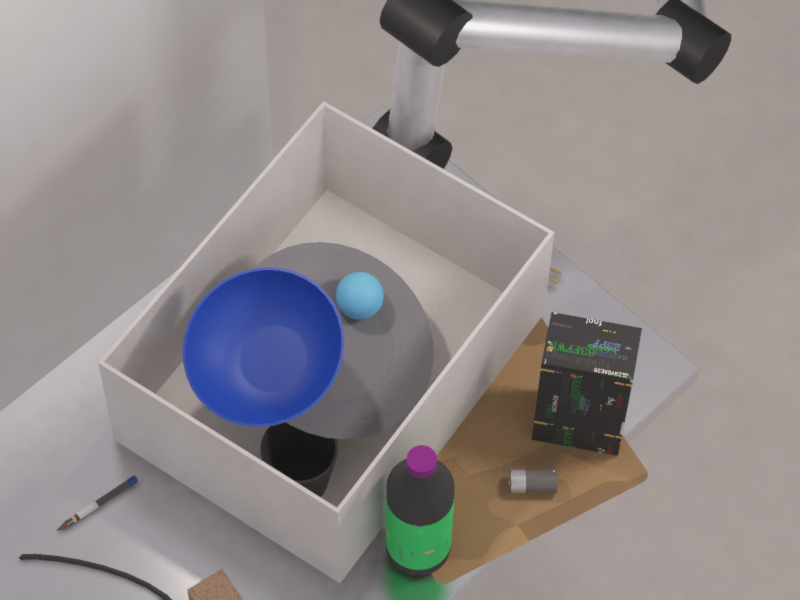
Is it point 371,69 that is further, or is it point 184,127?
point 371,69

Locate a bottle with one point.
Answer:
(419, 512)

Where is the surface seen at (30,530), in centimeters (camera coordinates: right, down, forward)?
(-39.3, 24.5, 246.7)

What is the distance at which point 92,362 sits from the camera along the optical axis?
2.573m

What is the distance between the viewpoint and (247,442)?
8.268 ft

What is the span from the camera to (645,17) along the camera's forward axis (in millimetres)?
2529

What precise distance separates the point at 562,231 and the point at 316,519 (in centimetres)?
133.1

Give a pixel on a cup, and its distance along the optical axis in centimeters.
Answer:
(300, 456), 250.5 centimeters

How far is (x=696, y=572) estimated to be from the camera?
10.810ft

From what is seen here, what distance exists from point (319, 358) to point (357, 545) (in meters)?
0.199

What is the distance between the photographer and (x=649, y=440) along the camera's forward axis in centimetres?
340.2

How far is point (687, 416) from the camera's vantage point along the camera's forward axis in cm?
342.4

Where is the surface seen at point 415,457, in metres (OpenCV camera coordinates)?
(0.015, 0.155, 2.288)

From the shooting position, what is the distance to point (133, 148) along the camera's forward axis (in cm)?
284.8

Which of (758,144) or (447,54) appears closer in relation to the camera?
(447,54)

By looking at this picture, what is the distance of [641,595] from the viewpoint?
10.747 feet

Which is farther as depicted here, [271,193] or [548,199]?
[548,199]

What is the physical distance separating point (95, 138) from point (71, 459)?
445 millimetres

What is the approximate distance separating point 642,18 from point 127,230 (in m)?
0.788
